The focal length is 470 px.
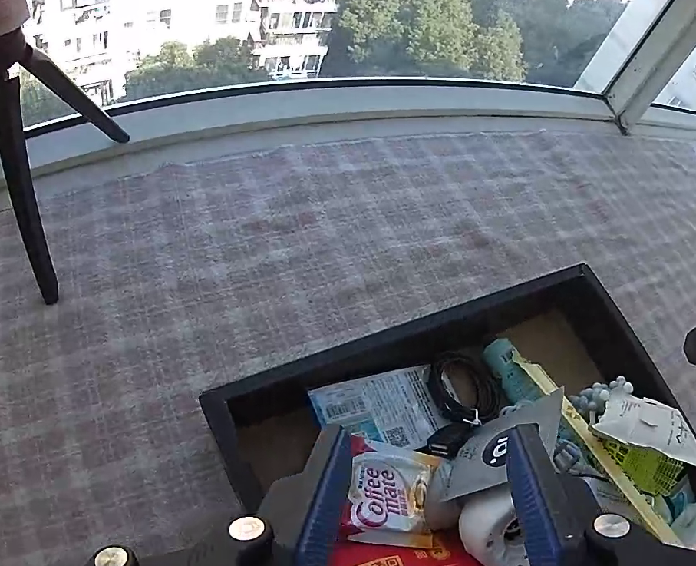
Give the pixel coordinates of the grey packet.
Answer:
[496,457]

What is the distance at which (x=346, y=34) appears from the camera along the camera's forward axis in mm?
427

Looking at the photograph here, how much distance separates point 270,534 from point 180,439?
21.8 centimetres

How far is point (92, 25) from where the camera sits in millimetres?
309

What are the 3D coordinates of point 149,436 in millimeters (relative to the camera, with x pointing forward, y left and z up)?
(263, 126, -91)

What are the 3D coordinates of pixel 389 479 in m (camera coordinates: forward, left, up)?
(0.247, -0.021, -0.110)

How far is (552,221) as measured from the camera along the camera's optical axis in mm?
459

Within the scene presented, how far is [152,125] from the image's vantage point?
39.0 cm

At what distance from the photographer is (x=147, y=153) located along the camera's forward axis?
1.280 ft

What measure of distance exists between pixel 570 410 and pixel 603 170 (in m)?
0.424

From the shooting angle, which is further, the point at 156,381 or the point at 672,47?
the point at 672,47

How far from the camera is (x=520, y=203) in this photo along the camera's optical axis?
18.20 inches

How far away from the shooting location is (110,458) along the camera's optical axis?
249mm

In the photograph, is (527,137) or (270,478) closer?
(270,478)

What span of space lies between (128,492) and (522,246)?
1.261 ft

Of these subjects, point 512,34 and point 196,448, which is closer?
point 196,448

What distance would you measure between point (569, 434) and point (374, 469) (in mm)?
120

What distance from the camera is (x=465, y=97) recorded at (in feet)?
1.741
